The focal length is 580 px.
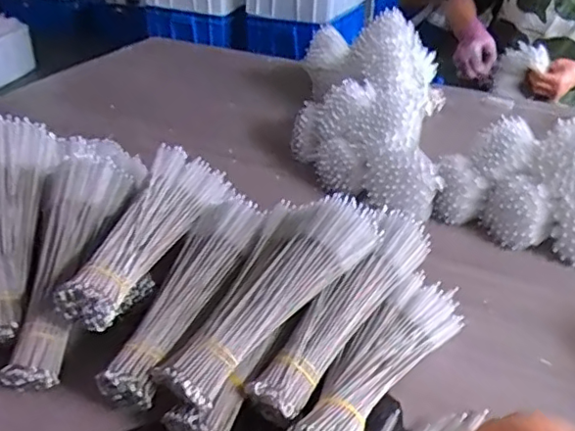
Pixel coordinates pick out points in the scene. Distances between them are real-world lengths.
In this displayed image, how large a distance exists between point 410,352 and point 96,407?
11.85 inches

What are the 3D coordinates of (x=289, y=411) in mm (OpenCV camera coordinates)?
(2, 169, 497)

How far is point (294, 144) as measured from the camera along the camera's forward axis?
3.164 feet

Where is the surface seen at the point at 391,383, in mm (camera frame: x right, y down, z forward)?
(97, 157, 538)

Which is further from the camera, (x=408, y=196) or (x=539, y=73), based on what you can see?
(x=539, y=73)

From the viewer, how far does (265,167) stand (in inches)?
37.71

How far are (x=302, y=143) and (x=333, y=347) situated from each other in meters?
0.470

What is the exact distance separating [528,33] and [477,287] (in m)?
0.893

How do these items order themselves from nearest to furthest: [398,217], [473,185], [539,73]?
[398,217]
[473,185]
[539,73]

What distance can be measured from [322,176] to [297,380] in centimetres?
42.8

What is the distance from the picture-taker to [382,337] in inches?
22.13

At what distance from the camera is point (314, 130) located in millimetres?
929

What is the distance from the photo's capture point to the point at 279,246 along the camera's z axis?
57.8 cm

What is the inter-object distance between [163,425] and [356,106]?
0.543 meters

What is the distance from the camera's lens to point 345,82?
0.919 m

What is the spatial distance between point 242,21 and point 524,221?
228.9cm

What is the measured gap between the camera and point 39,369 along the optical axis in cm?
53.4

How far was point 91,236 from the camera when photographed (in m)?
0.593

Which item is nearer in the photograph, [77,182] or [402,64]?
[77,182]

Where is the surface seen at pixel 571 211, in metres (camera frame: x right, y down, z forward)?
(0.358, -0.006, 0.714)

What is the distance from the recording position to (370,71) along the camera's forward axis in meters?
1.019

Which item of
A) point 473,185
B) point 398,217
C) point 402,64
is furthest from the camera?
point 402,64

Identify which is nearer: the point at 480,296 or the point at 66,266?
the point at 66,266
